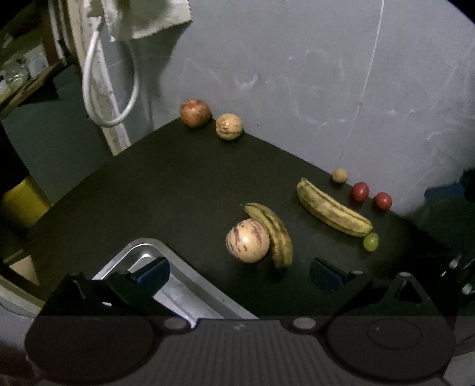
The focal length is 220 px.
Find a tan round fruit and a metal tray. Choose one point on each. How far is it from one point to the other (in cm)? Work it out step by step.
Tan round fruit: at (248, 240), depth ≈ 23.1 cm
Metal tray: at (187, 294), depth ≈ 23.9 cm
Gap across the image ≈ 9.7 cm
Depth gap = 23.9 − 23.1 = 0.8 cm
Distance = √(gap across the image² + depth gap²) = √(9.7² + 0.8²) = 9.7 cm
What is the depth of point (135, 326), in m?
0.05
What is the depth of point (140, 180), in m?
0.35
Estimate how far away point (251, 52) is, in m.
0.30
